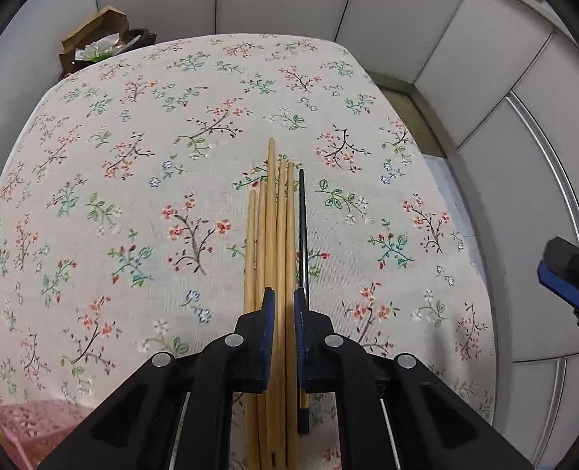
the point at (368,397) camera distance (centimeters):
4.9
proximity winner the point at (194,296) vs the point at (353,108):
point at (194,296)
depth of the point at (215,183) (centimeters):
17.2
